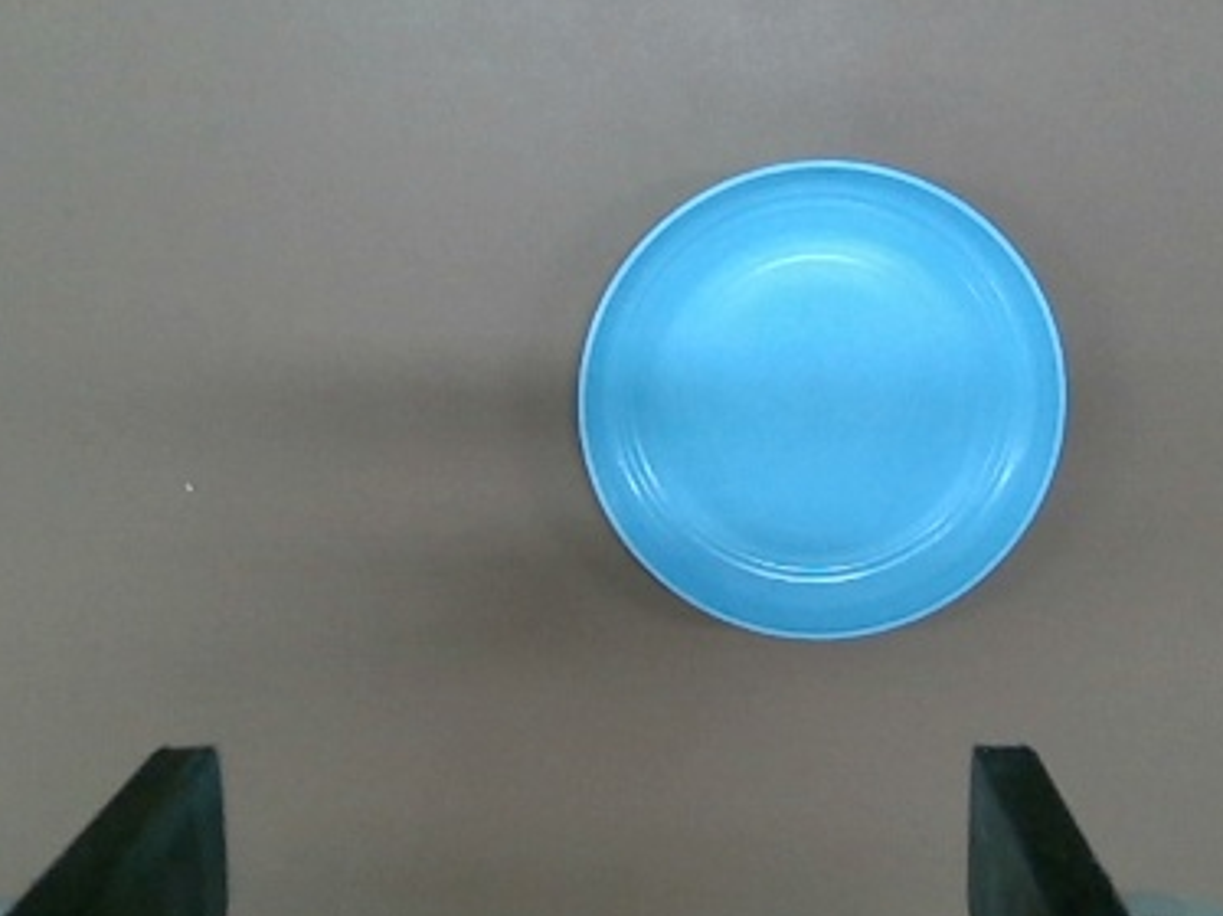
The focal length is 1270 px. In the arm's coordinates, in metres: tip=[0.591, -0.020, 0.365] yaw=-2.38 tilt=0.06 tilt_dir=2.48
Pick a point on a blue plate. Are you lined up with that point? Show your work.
Blue plate: pixel (819, 397)
Spot straight below the gripper: (648, 321)
Gap right in the picture: about 0.071 m
Gap up in the picture: about -0.034 m
Picture right, in the arm's axes = (cos(yaw), sin(yaw)) = (cos(-2.38), sin(-2.38)) = (-0.724, -0.690)
Picture up, in the arm's axes = (-sin(yaw), cos(yaw)) = (0.690, -0.724)
Move = gap right * picture right + gap up * picture up = 0.071 * (-0.724, -0.690) + (-0.034) * (0.690, -0.724) = (-0.075, -0.024) m
Goal = tip + move = (0.591, -0.020) + (-0.075, -0.024) = (0.516, -0.044) m
Length of the move = sqrt((-0.075)^2 + (-0.024)^2) = 0.079 m
Lined up (within 0.02 m)? 0.079 >= 0.02, so no
